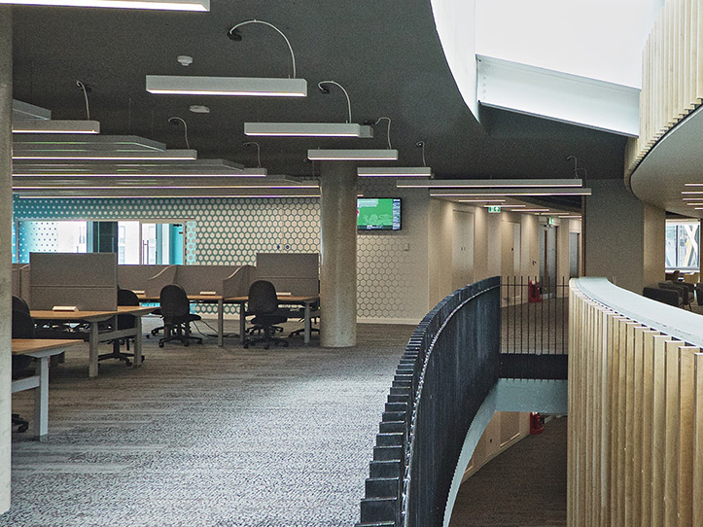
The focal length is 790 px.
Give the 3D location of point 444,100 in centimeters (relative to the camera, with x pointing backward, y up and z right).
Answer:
(-800, 167, 99)

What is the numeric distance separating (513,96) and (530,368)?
3691mm

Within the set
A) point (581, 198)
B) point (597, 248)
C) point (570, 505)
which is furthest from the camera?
point (581, 198)

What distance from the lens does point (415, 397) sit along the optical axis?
3386mm

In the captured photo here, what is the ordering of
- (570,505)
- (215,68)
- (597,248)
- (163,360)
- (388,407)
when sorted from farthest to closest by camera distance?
(597,248) → (163,360) → (215,68) → (570,505) → (388,407)

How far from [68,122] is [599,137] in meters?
6.46

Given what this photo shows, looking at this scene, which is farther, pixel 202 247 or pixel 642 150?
pixel 202 247

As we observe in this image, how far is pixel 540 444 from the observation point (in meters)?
18.3

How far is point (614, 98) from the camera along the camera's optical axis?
9.06 metres

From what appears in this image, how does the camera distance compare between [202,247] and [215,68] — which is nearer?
[215,68]

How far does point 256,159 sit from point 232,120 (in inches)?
155

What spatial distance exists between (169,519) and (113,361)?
298 inches

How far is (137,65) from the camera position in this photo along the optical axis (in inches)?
288

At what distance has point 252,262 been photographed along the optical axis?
20.1 meters

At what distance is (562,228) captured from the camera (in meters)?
29.7

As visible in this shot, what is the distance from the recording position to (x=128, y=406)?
810 centimetres

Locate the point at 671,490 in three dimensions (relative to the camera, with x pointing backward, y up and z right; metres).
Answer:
(-2.70, -0.83, 1.16)

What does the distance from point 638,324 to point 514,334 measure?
917cm

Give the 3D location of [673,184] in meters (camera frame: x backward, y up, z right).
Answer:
(-10.73, 1.15, 4.69)

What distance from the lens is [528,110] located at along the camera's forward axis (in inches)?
351

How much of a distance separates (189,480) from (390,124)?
5681 mm

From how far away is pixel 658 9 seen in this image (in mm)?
8807

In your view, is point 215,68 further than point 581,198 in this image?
No
